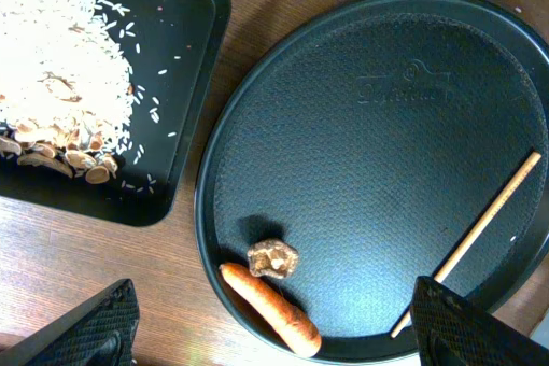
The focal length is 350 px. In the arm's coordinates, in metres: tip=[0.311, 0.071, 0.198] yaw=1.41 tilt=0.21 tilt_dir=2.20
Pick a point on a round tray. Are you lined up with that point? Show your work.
Round tray: at (390, 114)
Spot straight below the gripper: (239, 138)
Error right in the picture ~ 0.132 m
Error up in the picture ~ 0.018 m
Picture right, in the arm's axes = (cos(yaw), sin(yaw)) = (cos(1.41), sin(1.41)) = (0.160, 0.987)
Picture up, in the arm's axes = (-sin(yaw), cos(yaw)) = (-0.987, 0.160)
Move = error right * picture right + error up * picture up = 0.132 * (0.160, 0.987) + 0.018 * (-0.987, 0.160) = (0.003, 0.133) m
Goal = tip + move = (0.311, 0.071) + (0.003, 0.133) = (0.314, 0.204) m
Distance to move = sqrt(0.003**2 + 0.133**2) = 0.133 m
Lined up (within 0.02 m)? 0.133 >= 0.02, so no
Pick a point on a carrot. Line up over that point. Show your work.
Carrot: at (287, 319)
Spot straight below the gripper: (239, 138)
Error right in the picture ~ 0.042 m
Error up in the picture ~ -0.169 m
Picture right, in the arm's axes = (cos(yaw), sin(yaw)) = (cos(1.41), sin(1.41)) = (0.160, 0.987)
Picture up, in the arm's axes = (-sin(yaw), cos(yaw)) = (-0.987, 0.160)
Move = error right * picture right + error up * picture up = 0.042 * (0.160, 0.987) + (-0.169) * (-0.987, 0.160) = (0.174, 0.014) m
Goal = tip + move = (0.311, 0.071) + (0.174, 0.014) = (0.485, 0.085) m
Distance to move = sqrt(0.174**2 + 0.014**2) = 0.175 m
Already lined up (within 0.02 m)? 0.175 >= 0.02, so no
